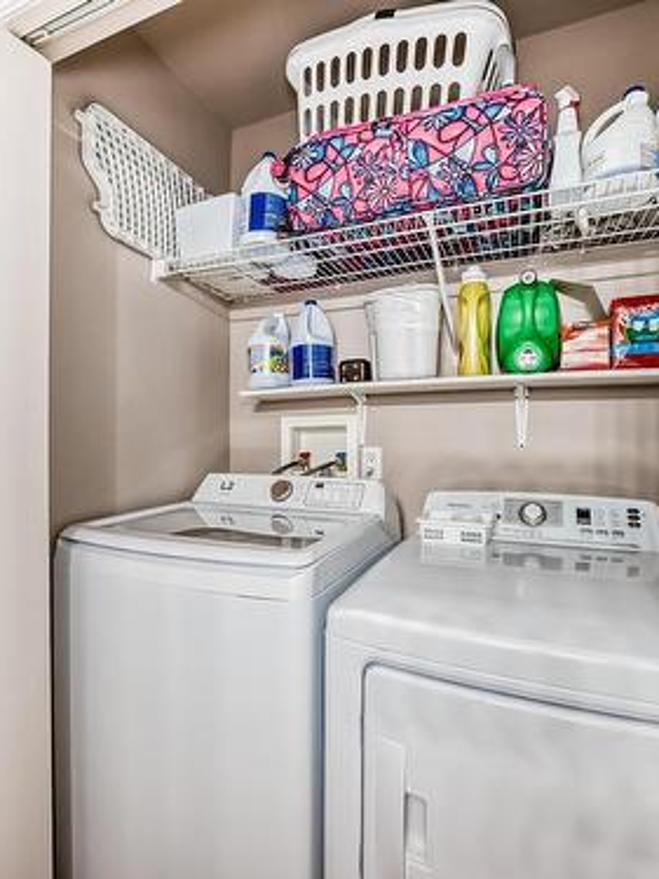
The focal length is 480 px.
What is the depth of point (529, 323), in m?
1.544
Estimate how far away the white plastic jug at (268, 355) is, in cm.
190.8
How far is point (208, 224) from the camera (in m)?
1.757
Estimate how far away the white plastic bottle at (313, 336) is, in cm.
187.7
